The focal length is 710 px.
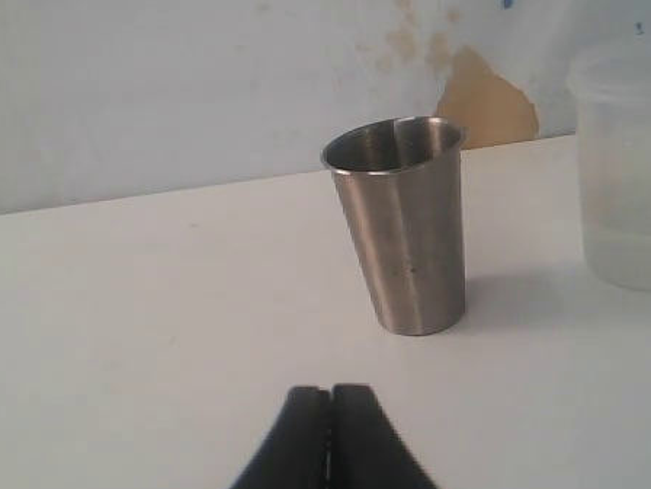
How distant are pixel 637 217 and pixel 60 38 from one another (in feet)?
1.737

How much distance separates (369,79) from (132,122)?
0.791 ft

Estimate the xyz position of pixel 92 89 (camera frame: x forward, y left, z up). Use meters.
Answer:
(0.699, 0.229, 0.152)

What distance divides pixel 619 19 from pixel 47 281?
55.4 cm

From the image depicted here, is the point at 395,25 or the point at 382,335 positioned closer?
the point at 382,335

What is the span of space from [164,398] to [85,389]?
63 millimetres

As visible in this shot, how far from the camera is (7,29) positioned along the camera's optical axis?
673 millimetres

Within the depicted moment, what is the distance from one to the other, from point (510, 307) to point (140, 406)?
9.71 inches

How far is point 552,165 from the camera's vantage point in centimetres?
64.6

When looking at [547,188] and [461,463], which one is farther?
[547,188]

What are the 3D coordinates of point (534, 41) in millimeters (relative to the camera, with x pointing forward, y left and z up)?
(648, -188, 183)

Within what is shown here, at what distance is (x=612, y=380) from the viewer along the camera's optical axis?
39.4 cm

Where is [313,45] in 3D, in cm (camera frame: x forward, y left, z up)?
(66.3, 1.2, 18.5)

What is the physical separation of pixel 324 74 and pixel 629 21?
273mm

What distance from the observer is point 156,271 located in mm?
610

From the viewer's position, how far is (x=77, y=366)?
1.658ft

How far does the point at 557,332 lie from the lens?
1.445 ft

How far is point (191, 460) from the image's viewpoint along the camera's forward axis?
40.3 cm

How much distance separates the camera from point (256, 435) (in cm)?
41.0

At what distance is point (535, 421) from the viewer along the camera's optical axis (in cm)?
37.7

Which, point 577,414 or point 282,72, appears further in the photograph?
point 282,72
